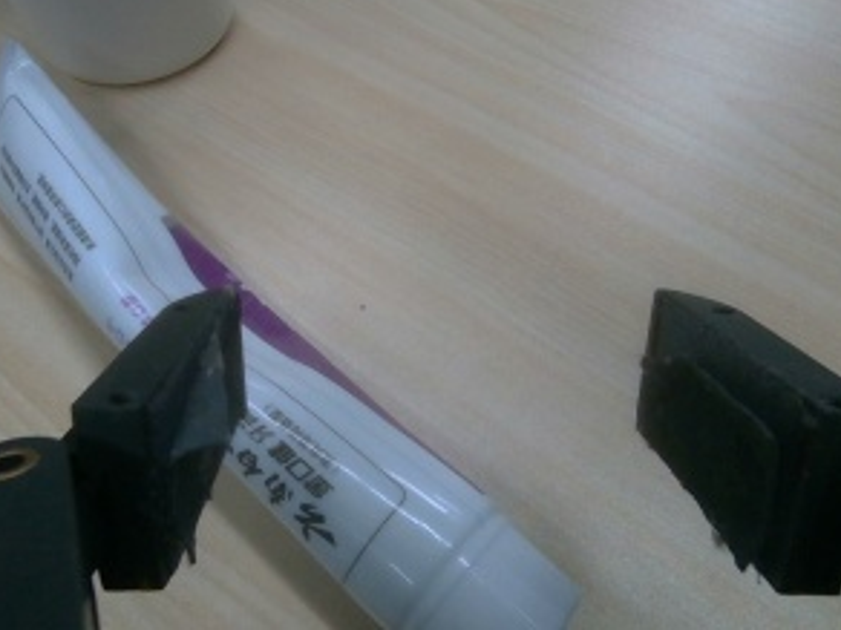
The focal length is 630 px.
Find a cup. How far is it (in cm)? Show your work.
Position in the image: (119, 1)
Edge pixels: (15, 11), (231, 11)
Size in the image = 231 - 15 = 216 px
Physical size ≈ 6.7 cm
Depth = focal length × physical size / size in the image = 630 × 6.7 / 216 = 19.5 cm
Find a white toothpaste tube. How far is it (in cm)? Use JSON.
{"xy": [401, 527], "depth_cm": 10.5}
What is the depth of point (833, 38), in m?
0.221
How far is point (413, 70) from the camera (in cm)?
21.6
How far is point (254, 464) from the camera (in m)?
0.115
